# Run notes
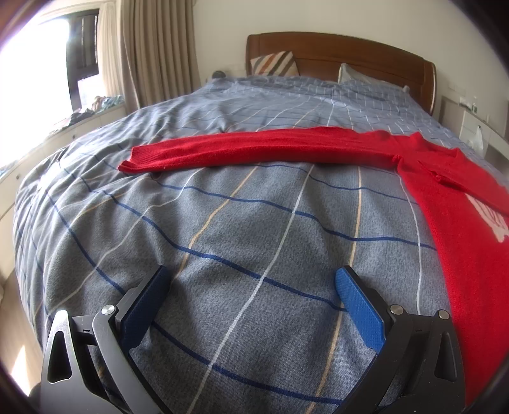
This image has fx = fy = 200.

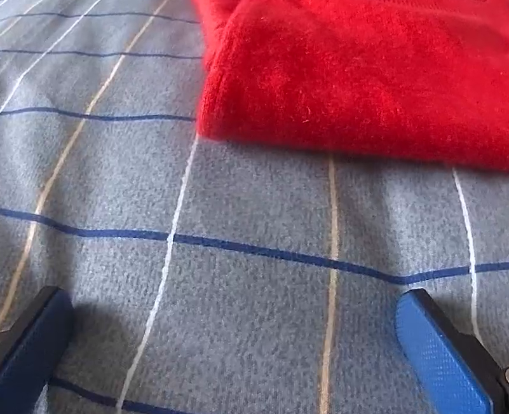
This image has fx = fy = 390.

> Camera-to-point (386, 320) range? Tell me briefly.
About 9.2 cm.
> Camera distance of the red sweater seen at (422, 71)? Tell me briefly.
14.3 cm or so.
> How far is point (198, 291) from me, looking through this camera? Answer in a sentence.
The camera is 9.6 cm from point (198, 291).
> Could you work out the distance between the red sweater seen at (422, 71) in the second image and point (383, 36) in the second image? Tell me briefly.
Straight line: 2.7 cm.
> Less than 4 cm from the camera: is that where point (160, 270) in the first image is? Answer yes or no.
No.
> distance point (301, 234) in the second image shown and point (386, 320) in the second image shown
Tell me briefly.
Looks like 3.4 cm.
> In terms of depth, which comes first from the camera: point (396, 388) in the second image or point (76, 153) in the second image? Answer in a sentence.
Point (396, 388) in the second image is nearer the lens.
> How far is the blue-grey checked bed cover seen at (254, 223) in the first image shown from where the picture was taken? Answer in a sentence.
It's about 11.8 cm away.
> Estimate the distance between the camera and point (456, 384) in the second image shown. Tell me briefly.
Somewhere near 6.7 cm.
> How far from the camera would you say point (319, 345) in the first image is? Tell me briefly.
Roughly 6.3 cm from the viewpoint.
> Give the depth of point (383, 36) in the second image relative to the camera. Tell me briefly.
15.6 cm or so.
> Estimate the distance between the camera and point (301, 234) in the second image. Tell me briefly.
10.9 cm.
